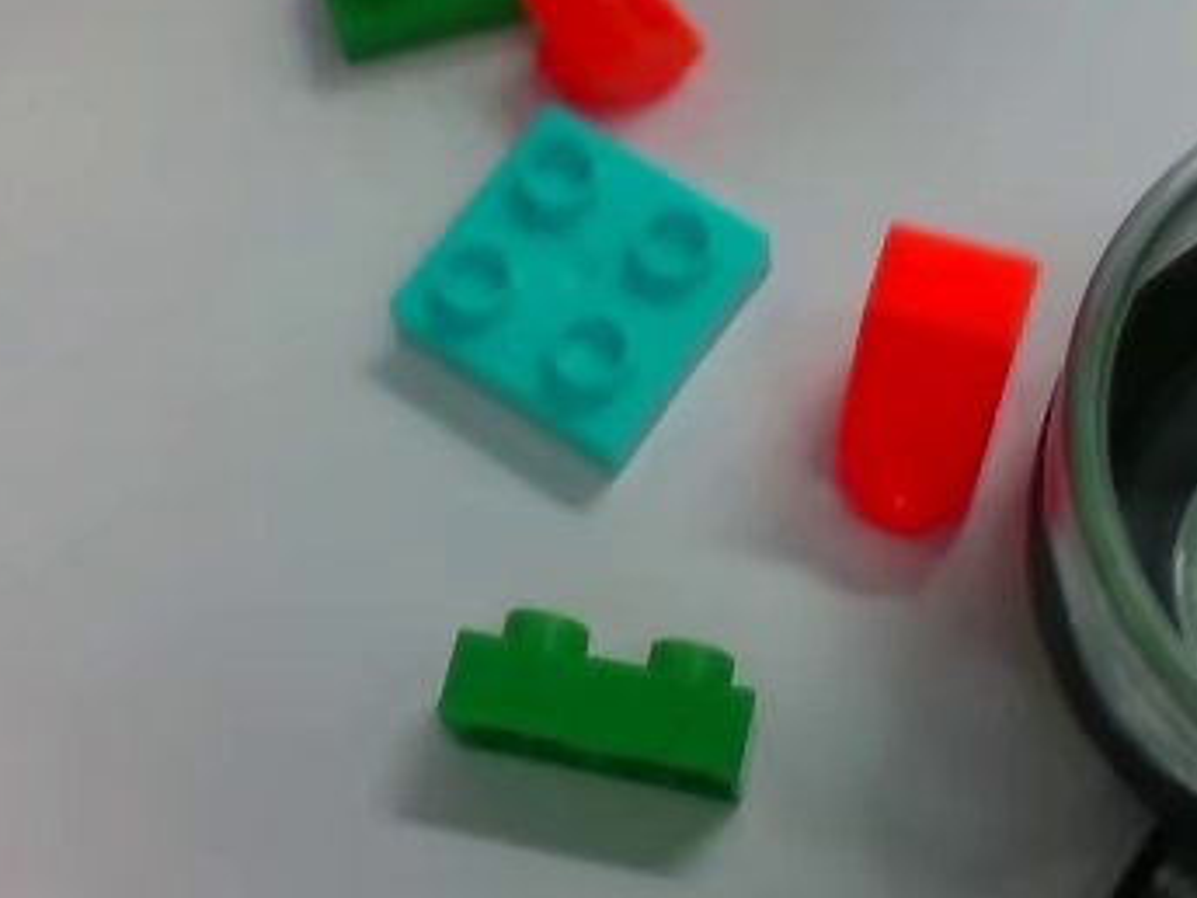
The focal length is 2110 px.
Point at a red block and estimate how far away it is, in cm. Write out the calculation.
Location: (930, 367)
Edge pixels: (849, 365), (1000, 408)
Size in pixels = sqrt((1000 - 849)**2 + (408 - 365)**2) = 157 px
Real size ~ 1.6 cm
Distance = focal length * real size / size in pixels = 2110 * 1.6 / 157 = 21.5 cm
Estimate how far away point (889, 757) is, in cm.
22.6
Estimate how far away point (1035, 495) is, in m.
0.227
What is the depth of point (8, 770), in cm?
23.3
